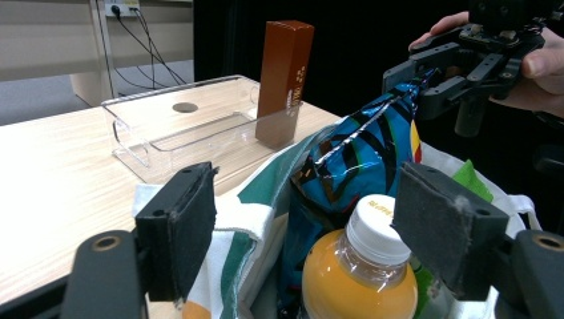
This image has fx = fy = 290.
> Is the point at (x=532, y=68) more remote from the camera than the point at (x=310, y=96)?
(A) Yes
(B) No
B
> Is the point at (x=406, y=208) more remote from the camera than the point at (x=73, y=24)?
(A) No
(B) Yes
A
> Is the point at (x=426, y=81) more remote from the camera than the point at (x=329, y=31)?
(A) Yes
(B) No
B
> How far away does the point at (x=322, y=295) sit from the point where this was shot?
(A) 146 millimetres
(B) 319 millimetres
A
